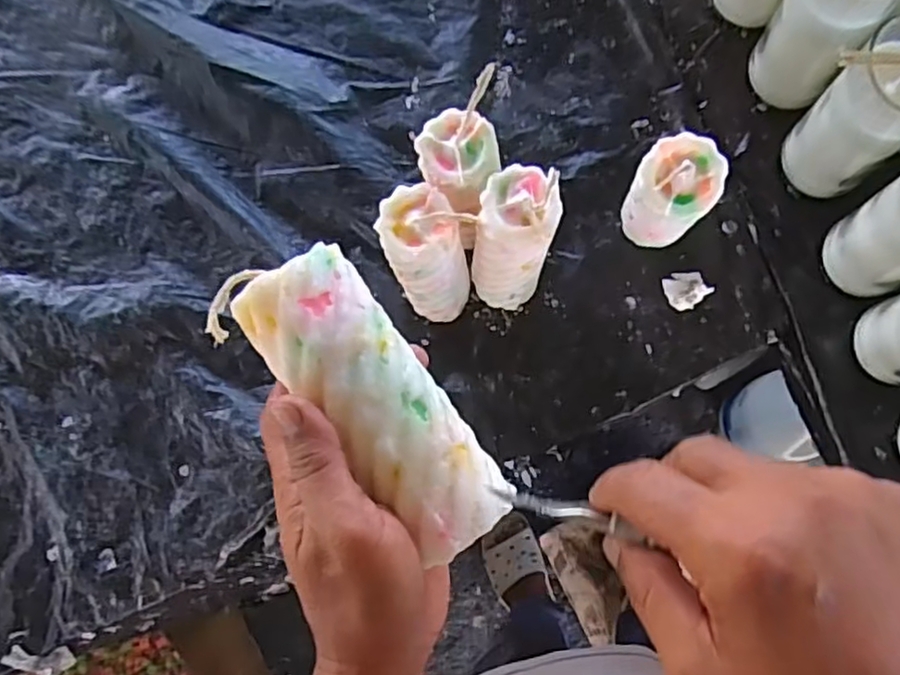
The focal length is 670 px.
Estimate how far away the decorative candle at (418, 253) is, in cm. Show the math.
Opposite edges: (426, 183), (427, 320)
Real size ≈ 10.1 cm
Size in the image = √((427 - 426)² + (320 - 183)²) = 137 px
Distance from the camera = focal length × real size / size in the image = 670 × 10.1 / 137 = 49.4 cm
